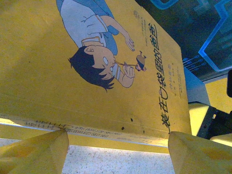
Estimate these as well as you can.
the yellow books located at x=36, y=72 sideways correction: left: 0.04 m
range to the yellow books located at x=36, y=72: 0.07 m
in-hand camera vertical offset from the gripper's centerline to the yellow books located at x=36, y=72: up: 0.05 m
